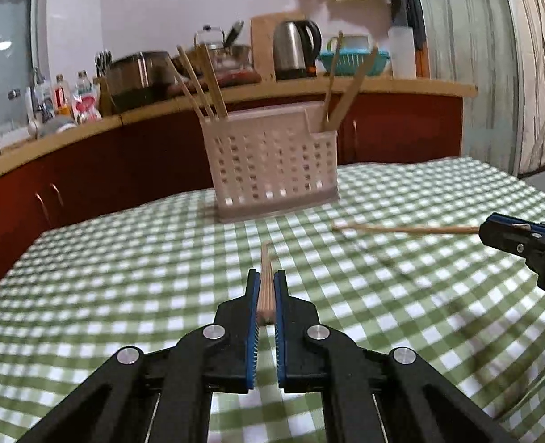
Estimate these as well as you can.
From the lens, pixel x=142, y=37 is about 117.5 centimetres away.
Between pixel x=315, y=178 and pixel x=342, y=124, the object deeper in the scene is pixel x=342, y=124.
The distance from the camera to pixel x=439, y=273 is 24.1 centimetres.
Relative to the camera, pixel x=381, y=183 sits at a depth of 46.4 centimetres.
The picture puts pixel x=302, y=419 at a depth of 14.2 centimetres.
